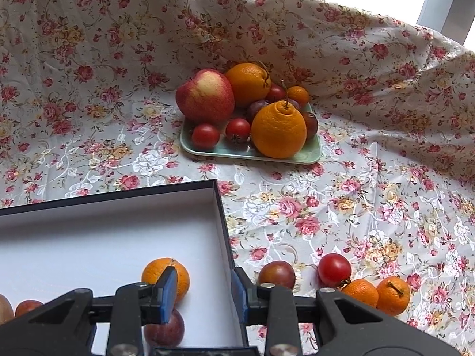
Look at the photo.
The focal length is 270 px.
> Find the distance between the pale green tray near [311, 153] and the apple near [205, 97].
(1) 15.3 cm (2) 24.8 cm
(1) 15.3 cm
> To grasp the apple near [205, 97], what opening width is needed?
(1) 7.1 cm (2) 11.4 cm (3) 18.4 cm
(1) 7.1 cm
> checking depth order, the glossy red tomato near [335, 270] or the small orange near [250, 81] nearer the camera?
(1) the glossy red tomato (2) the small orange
(1) the glossy red tomato
